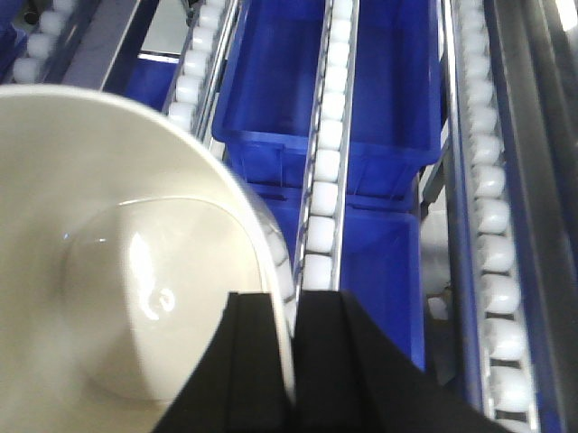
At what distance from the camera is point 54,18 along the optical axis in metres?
0.458

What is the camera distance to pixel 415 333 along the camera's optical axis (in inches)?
27.27

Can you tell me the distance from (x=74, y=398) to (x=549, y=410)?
330mm

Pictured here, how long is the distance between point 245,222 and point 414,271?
679 millimetres

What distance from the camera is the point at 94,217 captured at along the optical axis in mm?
175

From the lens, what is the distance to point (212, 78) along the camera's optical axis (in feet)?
1.522

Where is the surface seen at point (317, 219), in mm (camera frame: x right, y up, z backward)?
(24, -17, -386)

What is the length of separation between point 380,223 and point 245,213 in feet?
2.354

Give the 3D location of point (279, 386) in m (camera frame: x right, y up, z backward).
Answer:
(-0.002, -0.032, -0.077)

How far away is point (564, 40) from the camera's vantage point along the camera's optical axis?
18.07 inches

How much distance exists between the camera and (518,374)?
1.058ft

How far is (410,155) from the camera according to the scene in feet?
2.225

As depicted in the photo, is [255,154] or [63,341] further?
[255,154]

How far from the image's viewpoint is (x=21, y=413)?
0.487ft

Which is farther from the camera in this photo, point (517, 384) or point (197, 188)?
point (517, 384)

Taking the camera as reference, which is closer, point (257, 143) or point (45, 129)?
point (45, 129)

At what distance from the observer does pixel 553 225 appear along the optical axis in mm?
380

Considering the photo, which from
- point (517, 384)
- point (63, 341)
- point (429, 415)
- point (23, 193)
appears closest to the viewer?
point (429, 415)

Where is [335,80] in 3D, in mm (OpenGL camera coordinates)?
(45, 119, -450)

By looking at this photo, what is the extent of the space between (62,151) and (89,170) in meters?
0.014

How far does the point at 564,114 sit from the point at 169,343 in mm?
401

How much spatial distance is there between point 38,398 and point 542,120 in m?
0.453

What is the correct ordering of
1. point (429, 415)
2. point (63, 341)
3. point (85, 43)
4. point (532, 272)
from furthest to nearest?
point (85, 43), point (532, 272), point (63, 341), point (429, 415)
